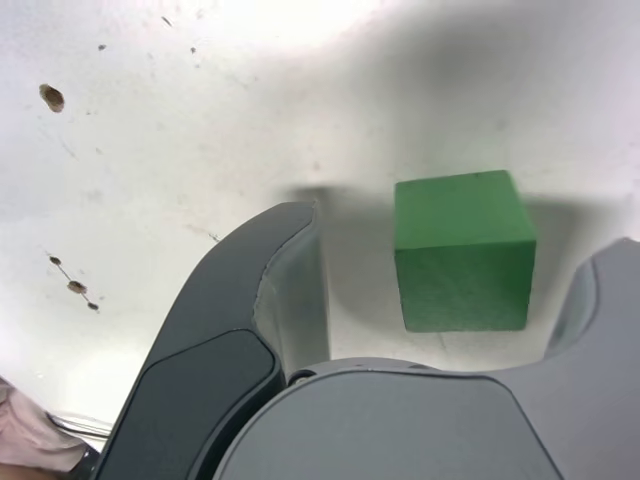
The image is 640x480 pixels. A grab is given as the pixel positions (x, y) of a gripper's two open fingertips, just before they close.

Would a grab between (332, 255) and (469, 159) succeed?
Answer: No

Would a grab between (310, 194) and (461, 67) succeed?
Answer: No

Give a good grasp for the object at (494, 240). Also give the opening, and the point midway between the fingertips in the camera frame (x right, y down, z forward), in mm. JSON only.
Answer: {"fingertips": [[374, 240], [547, 225]], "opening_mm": 61, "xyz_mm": [52, -3, 144]}

